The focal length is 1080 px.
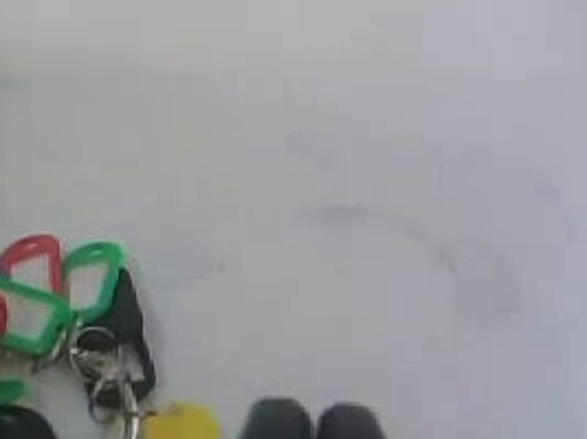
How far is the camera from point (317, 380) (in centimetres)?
34.9

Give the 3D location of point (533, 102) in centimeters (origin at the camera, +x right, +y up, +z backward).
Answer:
(11.1, 5.5, -50.0)

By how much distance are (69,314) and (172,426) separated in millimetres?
55

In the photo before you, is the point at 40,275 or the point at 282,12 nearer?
the point at 40,275

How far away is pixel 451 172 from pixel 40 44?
8.22 inches

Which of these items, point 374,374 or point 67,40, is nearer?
point 374,374

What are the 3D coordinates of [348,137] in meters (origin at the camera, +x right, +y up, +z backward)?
(0.024, 0.036, -0.467)

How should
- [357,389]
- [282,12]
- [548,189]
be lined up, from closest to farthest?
[357,389] < [548,189] < [282,12]

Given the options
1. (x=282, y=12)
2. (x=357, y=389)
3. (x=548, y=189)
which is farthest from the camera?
(x=282, y=12)

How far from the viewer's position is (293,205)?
16.76 inches

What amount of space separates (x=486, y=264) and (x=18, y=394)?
17.4 centimetres

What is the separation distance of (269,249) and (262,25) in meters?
0.181

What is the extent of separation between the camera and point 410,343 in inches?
14.36

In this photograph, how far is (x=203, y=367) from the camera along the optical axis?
0.352 m

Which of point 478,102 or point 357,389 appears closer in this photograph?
point 357,389

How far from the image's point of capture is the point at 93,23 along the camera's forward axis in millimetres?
539

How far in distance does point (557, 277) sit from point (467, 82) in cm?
14.3

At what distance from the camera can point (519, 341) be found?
0.368m

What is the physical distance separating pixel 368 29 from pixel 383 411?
0.264 metres

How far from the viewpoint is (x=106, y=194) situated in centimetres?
42.5

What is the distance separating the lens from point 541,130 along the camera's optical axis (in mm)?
480

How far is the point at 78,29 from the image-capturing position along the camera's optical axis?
0.534m

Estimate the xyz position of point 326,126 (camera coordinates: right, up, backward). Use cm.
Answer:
(1.5, 4.1, -47.4)
